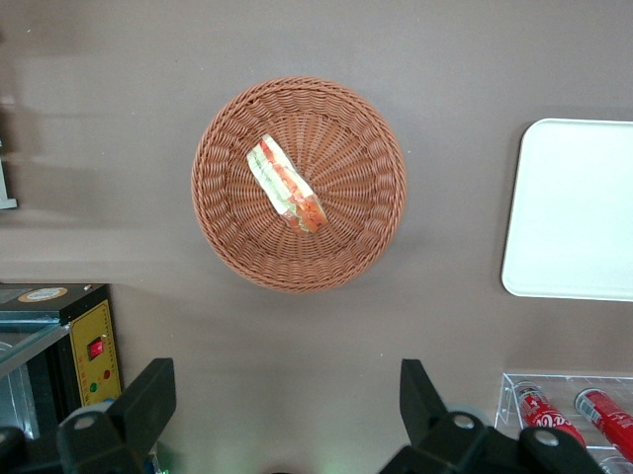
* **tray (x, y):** (x=574, y=211)
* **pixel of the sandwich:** (x=285, y=184)
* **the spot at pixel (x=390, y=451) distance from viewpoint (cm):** 67.3
